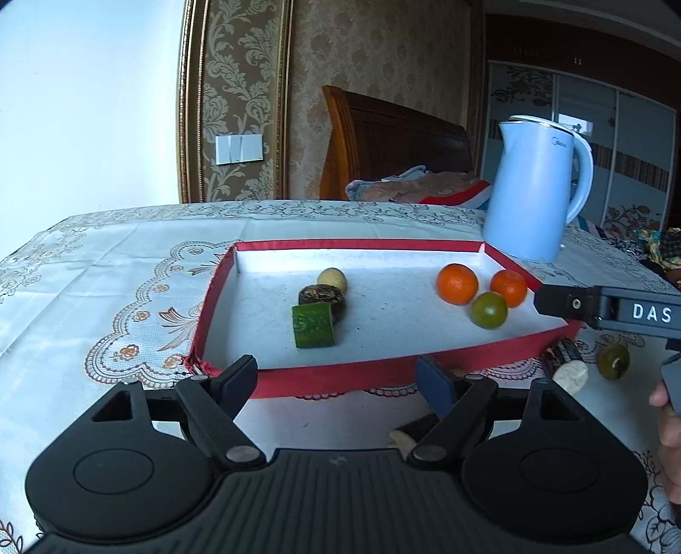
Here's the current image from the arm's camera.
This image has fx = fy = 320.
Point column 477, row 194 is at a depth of 1603 mm.
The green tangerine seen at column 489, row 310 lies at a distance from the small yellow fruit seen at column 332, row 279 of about 144 mm.
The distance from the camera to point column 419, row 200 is 1126 mm.
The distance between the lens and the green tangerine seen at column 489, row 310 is 253 mm.
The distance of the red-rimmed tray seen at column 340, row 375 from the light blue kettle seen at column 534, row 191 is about 431 mm.
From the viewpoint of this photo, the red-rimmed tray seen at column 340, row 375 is 182 mm away.
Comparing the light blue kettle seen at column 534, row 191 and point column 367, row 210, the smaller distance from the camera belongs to the light blue kettle seen at column 534, row 191.
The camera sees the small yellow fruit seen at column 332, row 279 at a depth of 292 mm.
